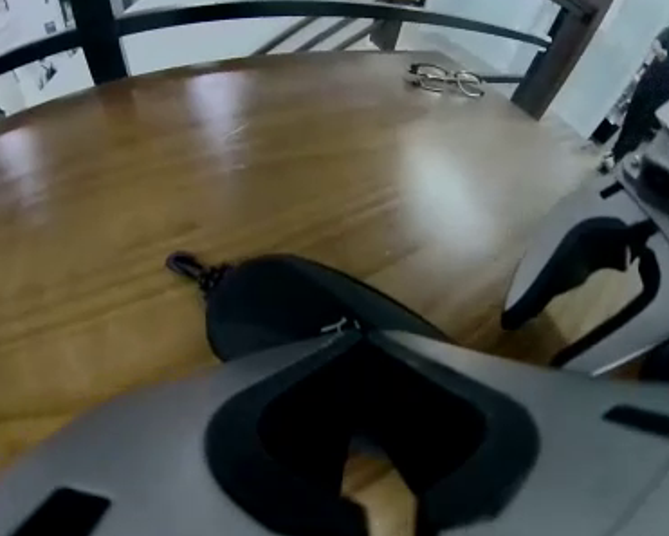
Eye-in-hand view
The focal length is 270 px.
The spot at column 430, row 253 appears at a camera distance of 21 centimeters.
Of the spot at column 484, row 206 and the spot at column 114, row 230, the more distant from the viewpoint is the spot at column 484, row 206.
The 3D distance between the spot at column 253, row 91 and the spot at column 224, row 215 comes to 19 centimeters.
